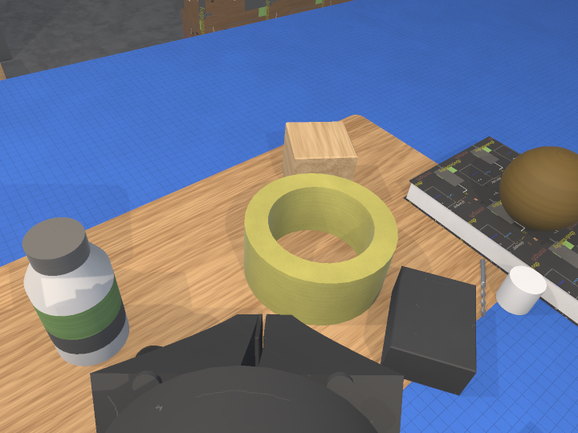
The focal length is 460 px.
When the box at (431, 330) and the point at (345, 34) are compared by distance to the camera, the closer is the box at (431, 330).
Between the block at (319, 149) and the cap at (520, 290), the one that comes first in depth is the cap.
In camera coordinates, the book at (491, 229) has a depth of 376 mm.
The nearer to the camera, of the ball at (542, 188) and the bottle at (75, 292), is the bottle.
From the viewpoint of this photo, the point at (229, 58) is 600 mm away.
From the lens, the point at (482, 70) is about 631 mm away.
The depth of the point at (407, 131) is 509 mm.
